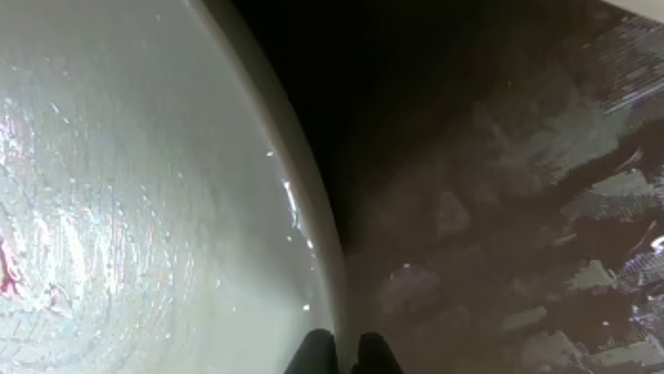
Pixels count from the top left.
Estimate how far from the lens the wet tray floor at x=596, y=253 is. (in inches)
3.8

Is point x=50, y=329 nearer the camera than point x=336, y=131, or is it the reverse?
point x=336, y=131

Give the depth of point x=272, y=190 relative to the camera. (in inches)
4.1

